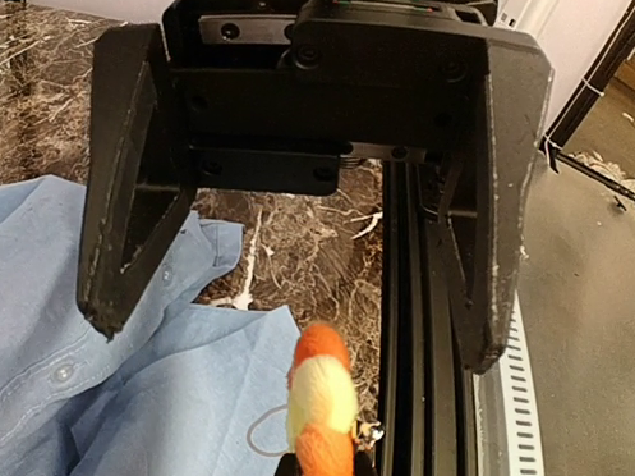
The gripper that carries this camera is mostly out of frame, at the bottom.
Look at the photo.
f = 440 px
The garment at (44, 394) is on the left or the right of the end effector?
left
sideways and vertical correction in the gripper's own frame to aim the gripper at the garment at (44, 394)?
left: 11.2cm / down: 3.4cm
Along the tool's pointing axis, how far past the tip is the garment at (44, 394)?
5.2cm
